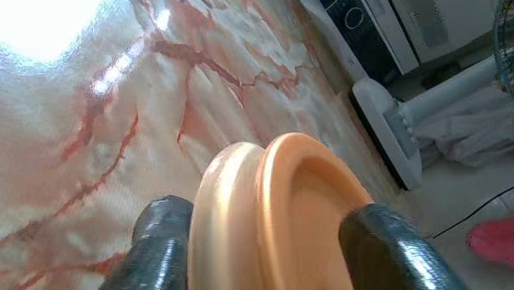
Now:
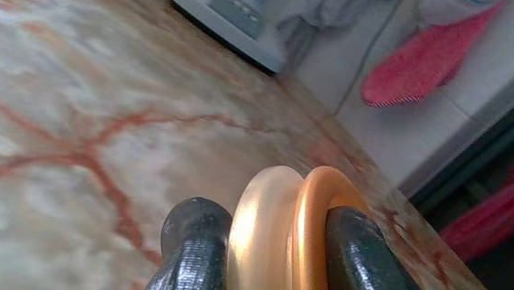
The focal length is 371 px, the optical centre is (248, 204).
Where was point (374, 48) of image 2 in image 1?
[494, 201]
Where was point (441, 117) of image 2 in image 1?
out of view
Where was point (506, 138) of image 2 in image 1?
out of view
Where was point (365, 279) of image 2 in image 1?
on the gripper
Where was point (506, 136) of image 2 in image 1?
out of view
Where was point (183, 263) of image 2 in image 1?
on the gripper
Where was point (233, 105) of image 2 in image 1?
hidden
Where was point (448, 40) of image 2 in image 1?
out of view
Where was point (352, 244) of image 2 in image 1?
on the gripper
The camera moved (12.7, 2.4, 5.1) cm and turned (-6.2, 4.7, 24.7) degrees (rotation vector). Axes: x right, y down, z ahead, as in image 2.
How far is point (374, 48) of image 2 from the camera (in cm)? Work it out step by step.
In image 1: (494, 201)
Lens distortion: small
Without the rotation = (494, 201) rotated by (6.2, -4.7, -24.7) degrees = (427, 69)
Shift in x = 427 - 374 = 53 px
Pixels from centre = 427 - 248 = 179 px
Depth = (focal length · move right - pixels from centre · move ahead) / shift = (371 · 12.7 - 179 · 5.1) / 53 = (4711.7 - 912.9) / 53 = 3798.8 / 53 = 71.7 cm
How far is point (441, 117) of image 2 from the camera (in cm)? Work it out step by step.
In image 1: out of view, so can't triangulate
Depth ≈ 63.4 cm
